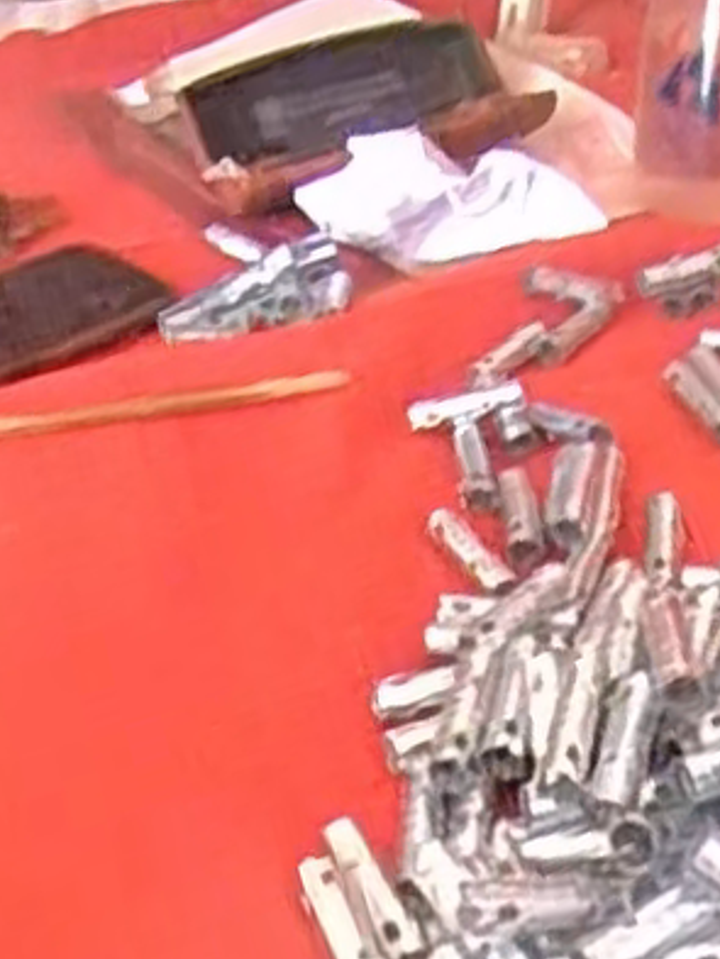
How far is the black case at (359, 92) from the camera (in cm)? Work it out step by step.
Endpoints: (191, 134), (486, 48)
Physical size ≈ 15.6 cm
Apparent size = √((486 − 191)² + (134 − 48)²) = 307 px
Focal length ≈ 1420 px
Distance = focal length × physical size ÷ apparent size = 1420 × 15.6 ÷ 307 = 72.2 cm
